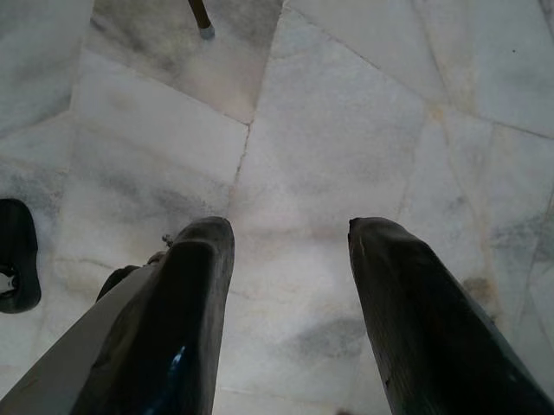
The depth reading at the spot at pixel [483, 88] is 0.696 m.
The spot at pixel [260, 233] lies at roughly 0.659 m from the camera.
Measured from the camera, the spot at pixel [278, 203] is 0.660 m away.
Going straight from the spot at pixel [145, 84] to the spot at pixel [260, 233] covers 0.338 m.
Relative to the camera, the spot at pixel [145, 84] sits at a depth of 0.619 m.
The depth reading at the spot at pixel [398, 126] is 0.679 m.
